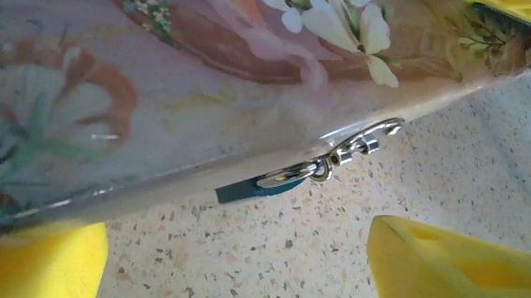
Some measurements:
The pink tin at (120, 45) lies to the gripper's left.
In tool coordinates, the vertical delta from the gripper's pointing axis to the pink tin at (120, 45) is 0.06 m up.
In camera coordinates, the pink tin at (120, 45) has a depth of 0.05 m.
